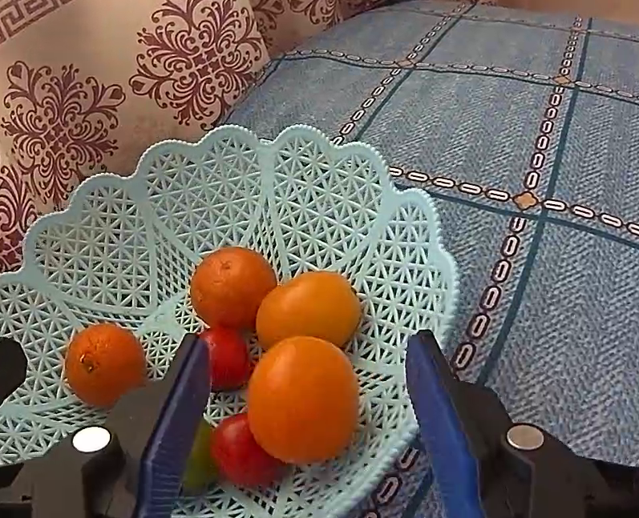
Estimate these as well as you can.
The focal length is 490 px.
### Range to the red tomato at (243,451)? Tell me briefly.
161 mm or so.

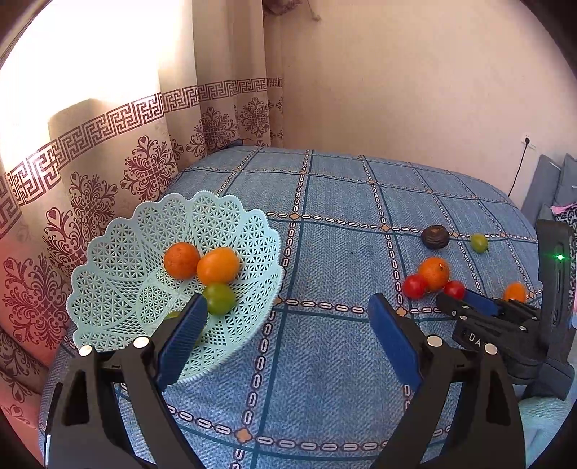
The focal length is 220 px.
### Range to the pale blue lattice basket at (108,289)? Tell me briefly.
175 mm or so.

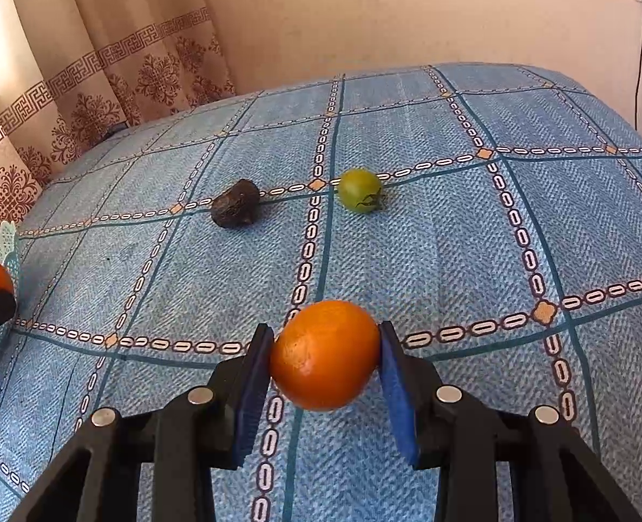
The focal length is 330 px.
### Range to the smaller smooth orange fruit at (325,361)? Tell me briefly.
101 mm or so.

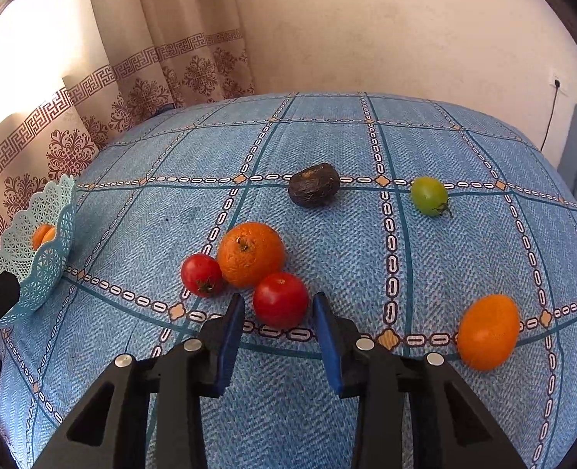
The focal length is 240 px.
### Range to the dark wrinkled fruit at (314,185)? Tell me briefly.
159 mm or so.

